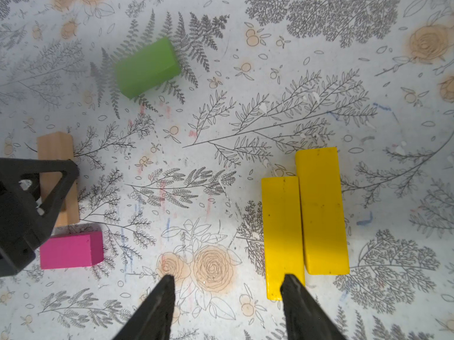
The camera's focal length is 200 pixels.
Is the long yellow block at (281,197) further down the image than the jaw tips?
No.
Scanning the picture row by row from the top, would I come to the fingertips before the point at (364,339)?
Yes.
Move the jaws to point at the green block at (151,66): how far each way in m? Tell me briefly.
Roughly 0.075 m to the left and 0.087 m up.
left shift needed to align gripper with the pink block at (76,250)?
Yes
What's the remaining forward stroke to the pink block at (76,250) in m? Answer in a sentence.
I'd say 0.075 m.
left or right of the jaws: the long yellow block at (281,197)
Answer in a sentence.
For the long yellow block at (281,197), it's right.
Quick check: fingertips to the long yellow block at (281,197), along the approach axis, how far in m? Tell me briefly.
Around 0.073 m to go.
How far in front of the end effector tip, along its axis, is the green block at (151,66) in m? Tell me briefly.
Still 0.148 m.
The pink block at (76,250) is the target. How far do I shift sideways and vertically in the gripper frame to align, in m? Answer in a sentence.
To line the gripper up with the pink block at (76,250) in its own frame, it should move 0.147 m to the left and 0.060 m down.
